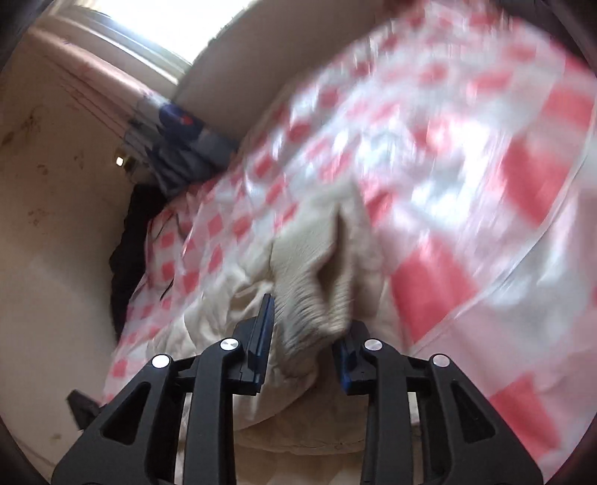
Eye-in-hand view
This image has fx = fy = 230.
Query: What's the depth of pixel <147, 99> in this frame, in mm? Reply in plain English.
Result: In camera coordinates, pixel <147, 99> has a depth of 587 mm.
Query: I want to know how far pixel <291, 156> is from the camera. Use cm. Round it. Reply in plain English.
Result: Pixel <291, 156> is at a depth of 47 cm.
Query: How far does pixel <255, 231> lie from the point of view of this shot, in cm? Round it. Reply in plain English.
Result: In camera coordinates, pixel <255, 231> has a depth of 44 cm.
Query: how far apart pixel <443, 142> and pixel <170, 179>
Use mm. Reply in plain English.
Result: Measured in 3D, the distance from pixel <443, 142> to pixel <170, 179> is 955 mm.
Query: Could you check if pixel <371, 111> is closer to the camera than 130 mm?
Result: no
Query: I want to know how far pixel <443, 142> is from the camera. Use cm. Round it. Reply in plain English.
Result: The camera is separated from pixel <443, 142> by 18 cm.
